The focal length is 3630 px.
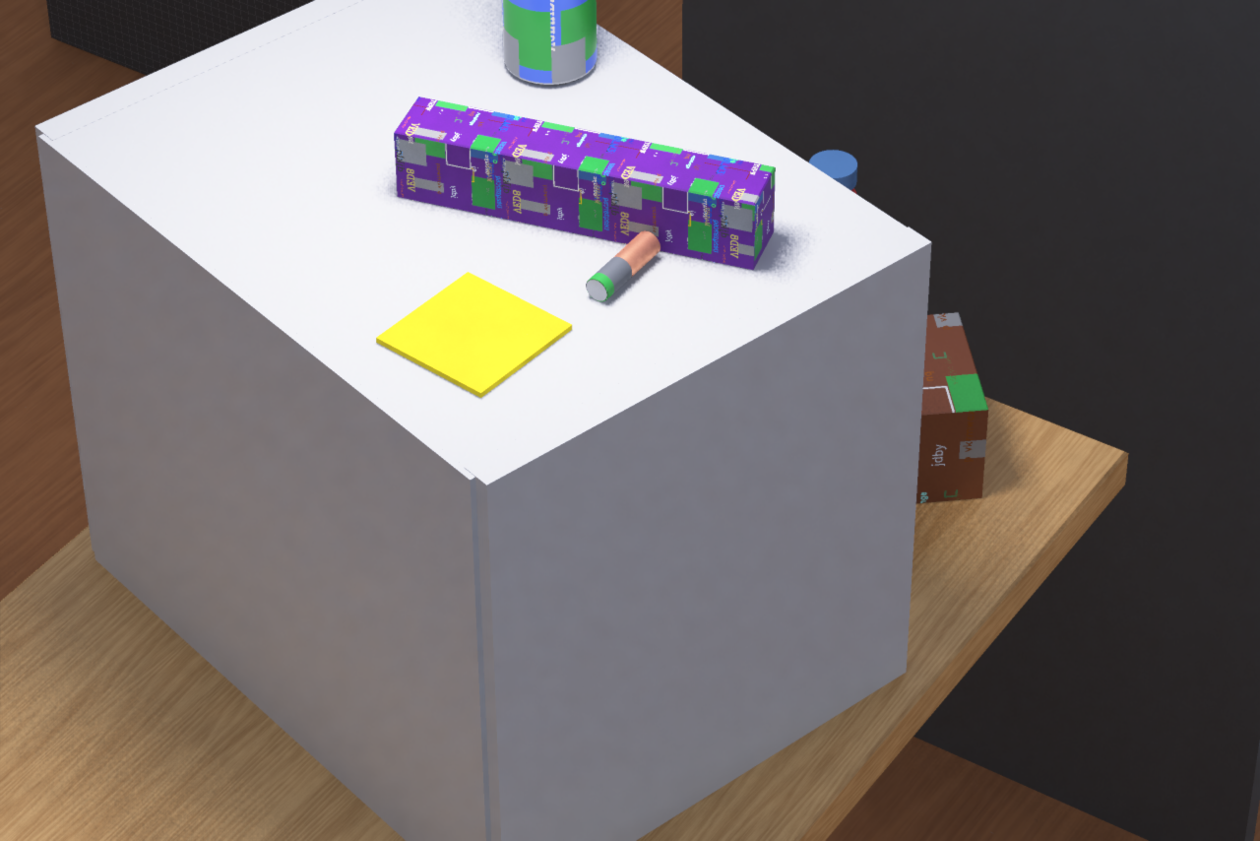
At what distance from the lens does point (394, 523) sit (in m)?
1.880

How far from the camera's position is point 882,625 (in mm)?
2099

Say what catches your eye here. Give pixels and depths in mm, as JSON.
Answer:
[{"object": "box", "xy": [585, 181], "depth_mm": 1922}]

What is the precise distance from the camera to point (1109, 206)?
2.577 meters

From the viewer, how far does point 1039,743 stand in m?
2.933

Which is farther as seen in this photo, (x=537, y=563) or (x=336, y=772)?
(x=336, y=772)

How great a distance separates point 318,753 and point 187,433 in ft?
0.664

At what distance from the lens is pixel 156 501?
211.1cm

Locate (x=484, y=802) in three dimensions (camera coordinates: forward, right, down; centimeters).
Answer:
(193.8, -7.8, 20.4)

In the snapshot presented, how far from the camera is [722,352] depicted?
6.130 ft

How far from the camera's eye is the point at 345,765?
2061mm

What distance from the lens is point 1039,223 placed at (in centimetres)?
262.4

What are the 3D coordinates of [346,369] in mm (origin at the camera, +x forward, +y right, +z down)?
(1860, -145, -26)

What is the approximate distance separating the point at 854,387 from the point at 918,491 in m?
0.304

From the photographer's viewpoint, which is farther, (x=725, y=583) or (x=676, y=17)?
(x=676, y=17)

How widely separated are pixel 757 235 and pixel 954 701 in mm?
1117

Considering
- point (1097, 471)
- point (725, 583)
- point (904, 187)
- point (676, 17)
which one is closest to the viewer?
point (725, 583)

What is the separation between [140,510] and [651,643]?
35.7cm
